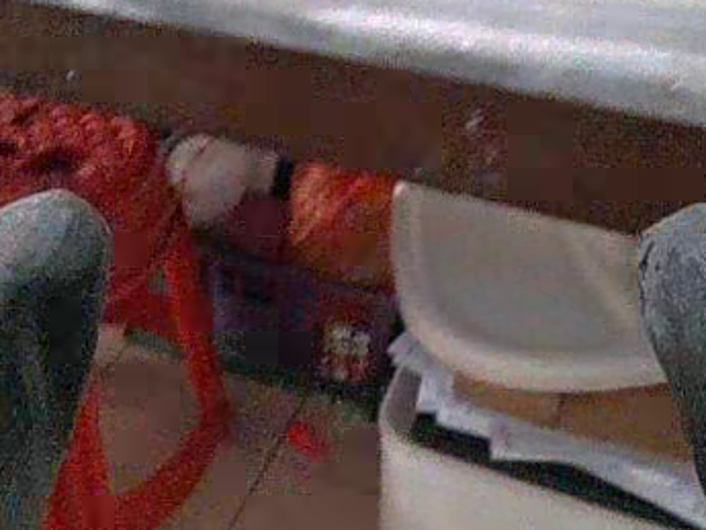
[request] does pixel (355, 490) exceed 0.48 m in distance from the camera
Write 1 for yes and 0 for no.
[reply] 1
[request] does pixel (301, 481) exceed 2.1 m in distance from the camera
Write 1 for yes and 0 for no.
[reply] 0
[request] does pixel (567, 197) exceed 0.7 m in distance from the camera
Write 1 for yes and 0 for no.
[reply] 0
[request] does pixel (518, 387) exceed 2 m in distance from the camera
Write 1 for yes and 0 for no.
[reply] 0
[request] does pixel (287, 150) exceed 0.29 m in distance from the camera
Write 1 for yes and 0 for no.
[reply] 1
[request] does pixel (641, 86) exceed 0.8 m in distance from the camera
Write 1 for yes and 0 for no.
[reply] 0
